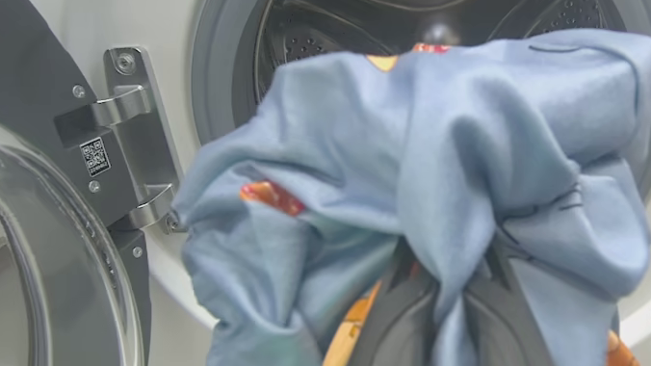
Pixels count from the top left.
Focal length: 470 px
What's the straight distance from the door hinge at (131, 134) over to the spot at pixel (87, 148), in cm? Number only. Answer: 5.3
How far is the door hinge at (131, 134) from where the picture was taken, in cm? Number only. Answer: 35.7
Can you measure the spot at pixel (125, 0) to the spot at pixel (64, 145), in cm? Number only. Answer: 9.7
